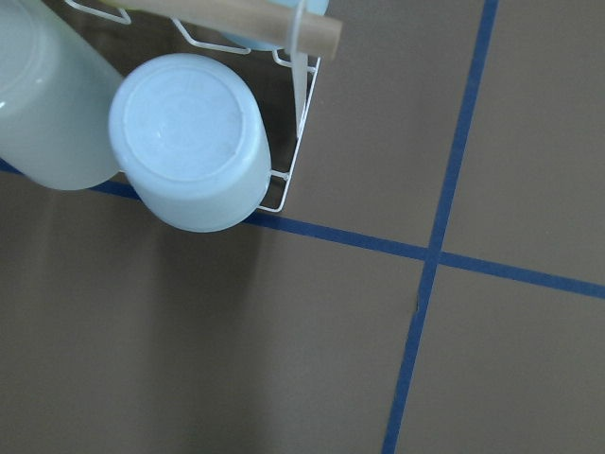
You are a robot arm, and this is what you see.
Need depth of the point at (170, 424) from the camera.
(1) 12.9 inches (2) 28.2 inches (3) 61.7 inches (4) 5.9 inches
(1)
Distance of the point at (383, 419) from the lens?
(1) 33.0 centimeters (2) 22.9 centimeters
(1)
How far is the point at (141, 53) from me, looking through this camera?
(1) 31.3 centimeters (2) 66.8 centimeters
(1)
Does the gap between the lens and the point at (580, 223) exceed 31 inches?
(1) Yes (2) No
(2)
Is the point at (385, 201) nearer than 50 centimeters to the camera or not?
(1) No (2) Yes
(2)
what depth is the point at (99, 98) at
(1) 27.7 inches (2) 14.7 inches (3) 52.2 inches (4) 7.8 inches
(4)
